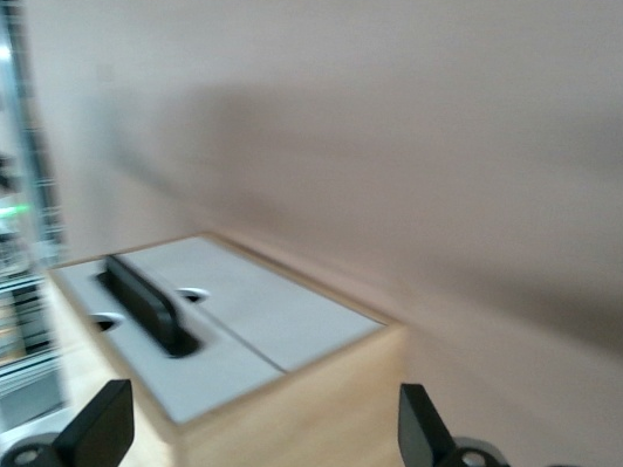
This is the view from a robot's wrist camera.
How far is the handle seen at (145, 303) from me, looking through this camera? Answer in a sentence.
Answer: In camera coordinates, the handle seen at (145, 303) has a depth of 36.5 cm.
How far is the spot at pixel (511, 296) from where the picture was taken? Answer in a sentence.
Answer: The z-distance from the camera to the spot at pixel (511, 296) is 29.1 cm.
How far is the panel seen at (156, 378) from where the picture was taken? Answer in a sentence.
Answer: The camera is separated from the panel seen at (156, 378) by 30.5 cm.
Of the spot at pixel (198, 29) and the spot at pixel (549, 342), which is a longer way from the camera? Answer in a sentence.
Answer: Comparing the spot at pixel (549, 342) and the spot at pixel (198, 29), the more distant object is the spot at pixel (198, 29).
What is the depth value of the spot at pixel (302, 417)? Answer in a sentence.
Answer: The camera sees the spot at pixel (302, 417) at a depth of 31.2 cm.
